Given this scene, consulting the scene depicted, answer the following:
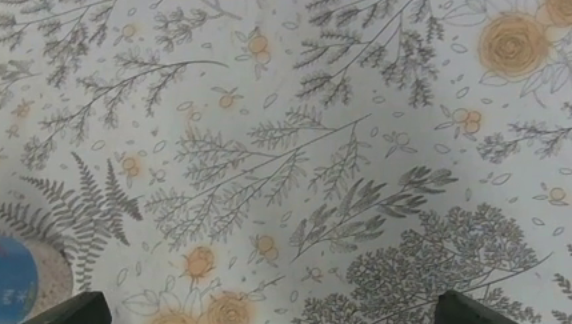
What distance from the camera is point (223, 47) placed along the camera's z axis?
396mm

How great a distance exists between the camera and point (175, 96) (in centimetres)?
39.5

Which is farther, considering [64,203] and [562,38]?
[64,203]

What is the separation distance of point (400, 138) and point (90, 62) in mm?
222

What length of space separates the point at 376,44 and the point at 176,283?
0.20m

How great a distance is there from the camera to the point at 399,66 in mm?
371

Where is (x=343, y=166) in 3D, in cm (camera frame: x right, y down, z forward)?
(3.6, 0.3, 36.5)

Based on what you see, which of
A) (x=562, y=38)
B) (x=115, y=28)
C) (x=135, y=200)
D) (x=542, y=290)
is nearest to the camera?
(x=542, y=290)

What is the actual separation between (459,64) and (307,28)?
0.10m

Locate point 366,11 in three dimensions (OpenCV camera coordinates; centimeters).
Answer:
(5.0, -9.5, 38.2)

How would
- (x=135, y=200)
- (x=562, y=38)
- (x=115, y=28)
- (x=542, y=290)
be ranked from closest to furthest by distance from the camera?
(x=542, y=290), (x=562, y=38), (x=135, y=200), (x=115, y=28)

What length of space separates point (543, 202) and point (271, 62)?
18.9 cm

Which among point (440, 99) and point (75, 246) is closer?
point (440, 99)

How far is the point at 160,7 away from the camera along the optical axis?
41.0cm

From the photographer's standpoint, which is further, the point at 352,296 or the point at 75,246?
the point at 75,246

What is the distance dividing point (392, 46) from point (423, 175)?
0.08 meters

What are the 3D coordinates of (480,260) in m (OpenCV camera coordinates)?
(0.115, 0.058, 0.338)

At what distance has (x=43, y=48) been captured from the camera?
42.2 cm

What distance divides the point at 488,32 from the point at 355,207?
0.13m

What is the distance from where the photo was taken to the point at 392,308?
0.34 m

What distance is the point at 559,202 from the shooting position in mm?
337

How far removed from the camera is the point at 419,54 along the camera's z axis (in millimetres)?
370

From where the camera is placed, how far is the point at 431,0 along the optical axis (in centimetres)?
37.5
